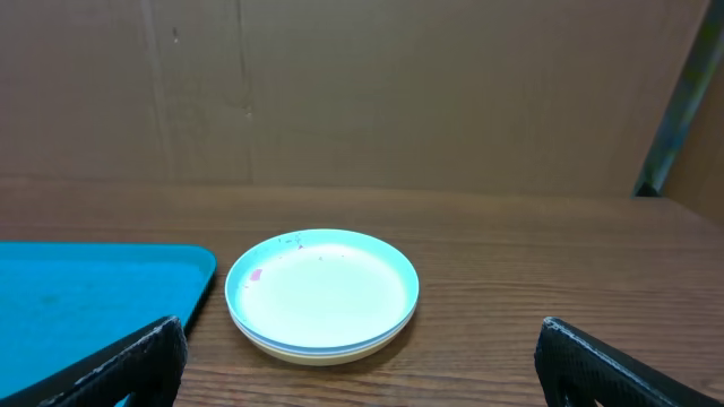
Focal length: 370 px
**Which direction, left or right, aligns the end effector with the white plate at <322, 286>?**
left

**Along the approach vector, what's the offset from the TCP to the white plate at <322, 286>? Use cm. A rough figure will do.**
24 centimeters

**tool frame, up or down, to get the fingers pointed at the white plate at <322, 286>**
down

